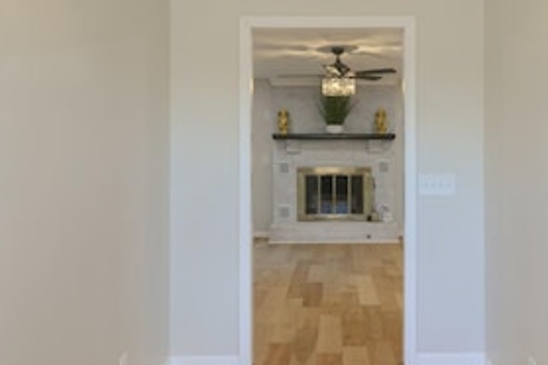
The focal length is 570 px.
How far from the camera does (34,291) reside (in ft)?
6.61

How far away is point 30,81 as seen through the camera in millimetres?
1967

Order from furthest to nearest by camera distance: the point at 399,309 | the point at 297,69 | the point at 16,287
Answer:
the point at 297,69 → the point at 399,309 → the point at 16,287

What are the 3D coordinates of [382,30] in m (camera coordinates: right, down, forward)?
(0.69, -0.95, 3.49)

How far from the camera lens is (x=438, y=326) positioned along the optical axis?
11.3ft

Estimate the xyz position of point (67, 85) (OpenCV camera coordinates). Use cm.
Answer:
(-74, -36, 224)

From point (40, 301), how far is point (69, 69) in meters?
0.84

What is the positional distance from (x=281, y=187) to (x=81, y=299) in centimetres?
683

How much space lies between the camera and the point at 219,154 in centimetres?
355

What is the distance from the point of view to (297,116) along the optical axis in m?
9.17

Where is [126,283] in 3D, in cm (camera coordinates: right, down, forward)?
(-68, 48, 288)

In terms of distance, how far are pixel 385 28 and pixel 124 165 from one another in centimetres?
173

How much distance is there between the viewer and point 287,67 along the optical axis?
25.6 feet

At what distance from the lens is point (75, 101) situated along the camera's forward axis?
2302 mm

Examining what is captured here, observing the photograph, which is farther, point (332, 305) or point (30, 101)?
point (332, 305)

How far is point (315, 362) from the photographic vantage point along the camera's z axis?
366cm

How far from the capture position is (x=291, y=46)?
6264 mm

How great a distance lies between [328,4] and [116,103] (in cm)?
143

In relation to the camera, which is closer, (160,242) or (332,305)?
(160,242)

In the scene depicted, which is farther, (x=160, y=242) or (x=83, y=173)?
(x=160, y=242)

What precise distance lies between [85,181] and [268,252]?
5.82m

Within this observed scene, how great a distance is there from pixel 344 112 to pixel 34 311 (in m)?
7.33

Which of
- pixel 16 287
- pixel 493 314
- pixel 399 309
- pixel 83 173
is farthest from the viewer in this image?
pixel 399 309
